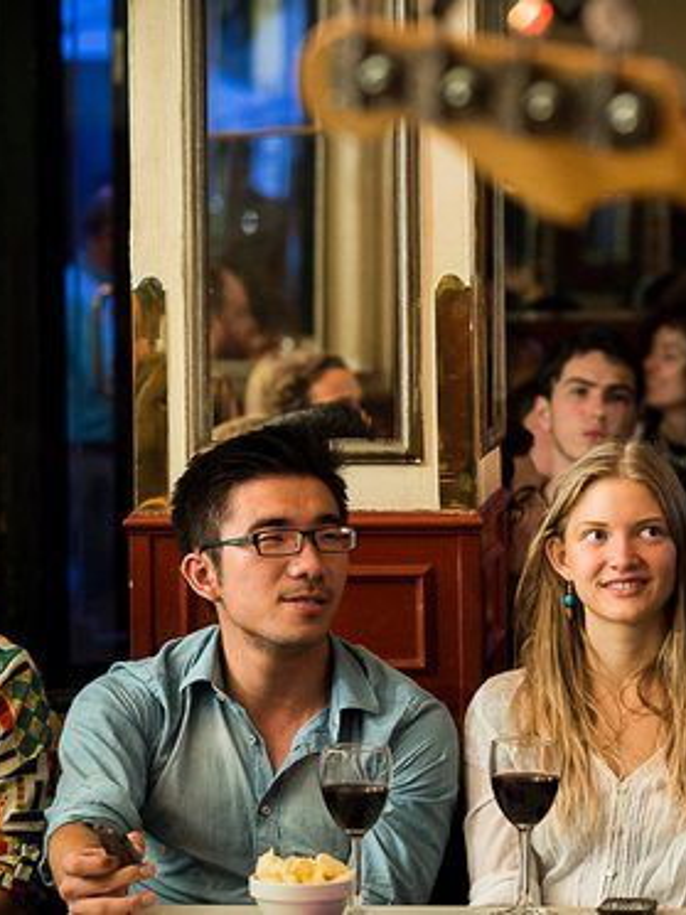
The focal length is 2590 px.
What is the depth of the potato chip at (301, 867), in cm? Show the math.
Endpoints: (254, 867), (351, 872)
True size ~ 11.1 cm
Apparent size = sqrt((351 - 254)**2 + (872 - 867)**2) = 97 px
Distance from the camera = focal length * true size / apparent size = 2590 * 11.1 / 97 = 296.4 cm
